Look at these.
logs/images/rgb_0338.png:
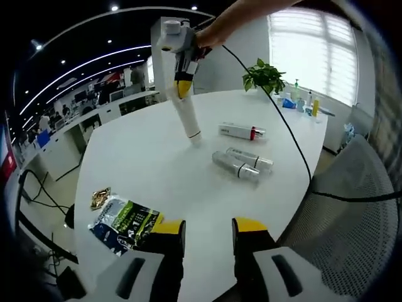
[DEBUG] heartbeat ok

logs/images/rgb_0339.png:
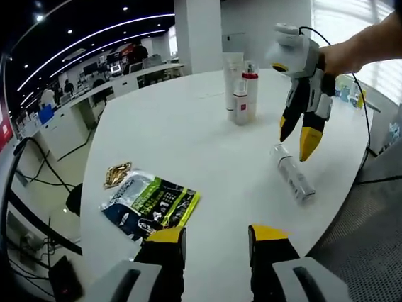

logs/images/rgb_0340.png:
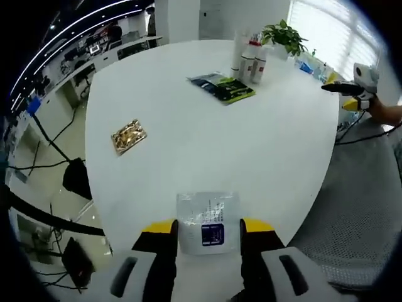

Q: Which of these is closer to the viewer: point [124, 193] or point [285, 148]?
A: Point [124, 193].
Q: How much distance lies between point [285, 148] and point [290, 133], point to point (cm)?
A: 5.2cm.
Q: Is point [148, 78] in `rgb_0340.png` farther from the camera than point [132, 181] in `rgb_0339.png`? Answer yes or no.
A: Yes.
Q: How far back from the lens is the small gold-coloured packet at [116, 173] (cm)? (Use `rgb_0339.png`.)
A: 28.3cm.
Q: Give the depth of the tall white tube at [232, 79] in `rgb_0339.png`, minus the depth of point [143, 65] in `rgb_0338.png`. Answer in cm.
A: -376.2cm.
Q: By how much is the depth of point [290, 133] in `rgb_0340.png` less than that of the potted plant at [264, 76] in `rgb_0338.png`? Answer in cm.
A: 59.4cm.
